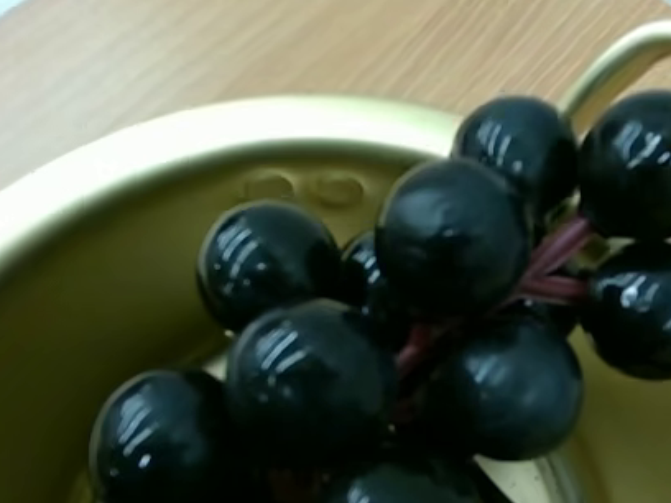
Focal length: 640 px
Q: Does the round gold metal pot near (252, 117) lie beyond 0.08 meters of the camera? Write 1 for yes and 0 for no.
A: 1
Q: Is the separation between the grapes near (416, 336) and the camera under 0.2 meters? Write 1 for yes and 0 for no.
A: 1
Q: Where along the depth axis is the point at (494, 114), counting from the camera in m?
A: Around 0.096 meters.
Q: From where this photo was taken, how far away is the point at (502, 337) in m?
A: Around 0.086 meters.
